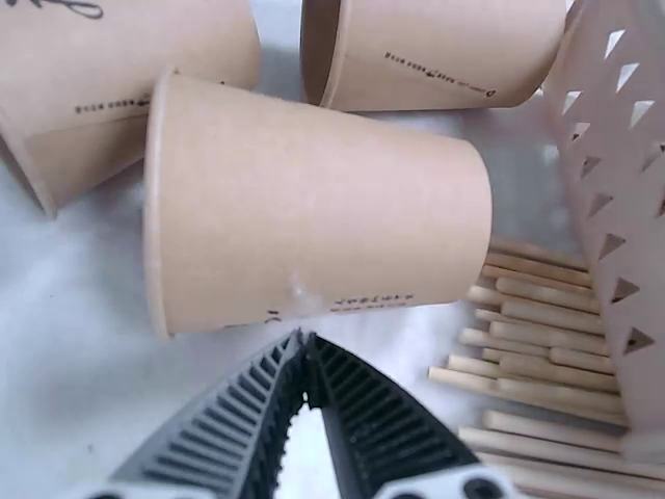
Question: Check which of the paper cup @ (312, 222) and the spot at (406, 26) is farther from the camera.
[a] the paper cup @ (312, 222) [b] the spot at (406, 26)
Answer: b

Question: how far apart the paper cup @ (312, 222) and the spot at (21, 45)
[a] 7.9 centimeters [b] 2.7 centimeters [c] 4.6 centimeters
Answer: a

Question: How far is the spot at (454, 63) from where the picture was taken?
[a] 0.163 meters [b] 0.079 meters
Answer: a

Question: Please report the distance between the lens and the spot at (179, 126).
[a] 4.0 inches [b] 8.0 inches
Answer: a

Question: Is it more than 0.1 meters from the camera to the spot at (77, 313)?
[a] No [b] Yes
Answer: b

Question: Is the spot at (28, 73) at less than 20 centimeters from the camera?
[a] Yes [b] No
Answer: a

